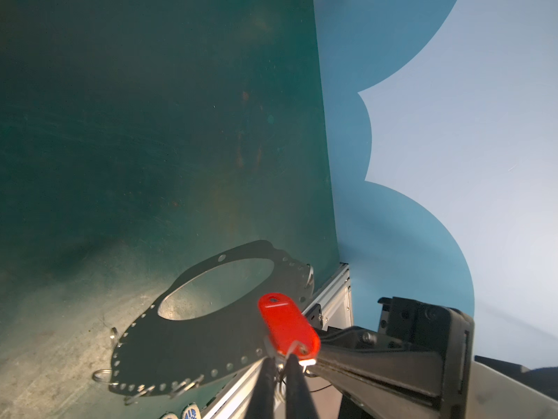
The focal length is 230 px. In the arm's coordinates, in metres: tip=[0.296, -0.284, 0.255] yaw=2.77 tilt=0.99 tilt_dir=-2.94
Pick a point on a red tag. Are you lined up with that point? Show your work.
Red tag: at (295, 338)
Going straight down, the gripper lands at: (92, 289)
Offset right in the picture ≈ 0.022 m
Offset up in the picture ≈ 0.003 m
Picture right, in the arm's axes = (cos(yaw), sin(yaw)) = (cos(2.77), sin(2.77)) = (-0.932, 0.363)
Picture up, in the arm's axes = (-sin(yaw), cos(yaw)) = (-0.363, -0.932)
Move = offset right * picture right + offset up * picture up = 0.022 * (-0.932, 0.363) + 0.003 * (-0.363, -0.932) = (-0.022, 0.005) m
New position = tip + move = (0.296, -0.284) + (-0.022, 0.005) = (0.274, -0.279) m
Distance to move = sqrt((-0.022)^2 + 0.005^2) = 0.023 m
Lined up (within 0.02 m)? 0.023 >= 0.02, so no
